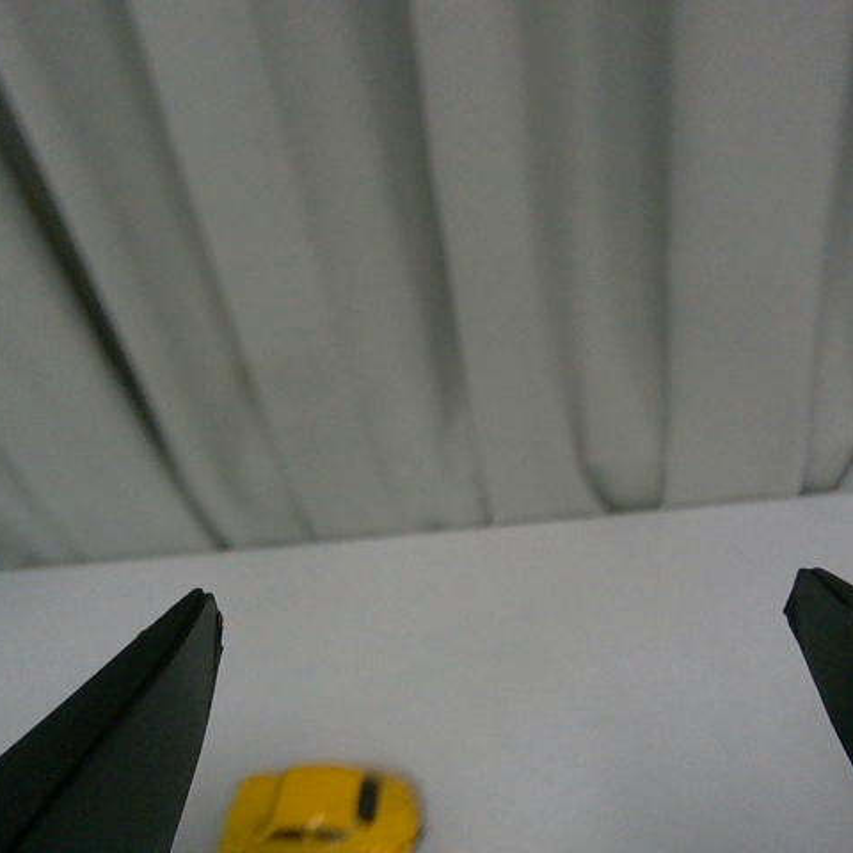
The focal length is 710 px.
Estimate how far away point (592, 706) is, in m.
0.40
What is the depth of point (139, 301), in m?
0.45
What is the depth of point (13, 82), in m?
0.37
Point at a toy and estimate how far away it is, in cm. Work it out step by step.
Pixel: (324, 813)
Opposite edges: (230, 808), (420, 808)
Apparent size = 420 - 230 = 190 px
Physical size ~ 9.9 cm
Distance from the camera = focal length * physical size / apparent size = 710 * 9.9 / 190 = 37.0 cm
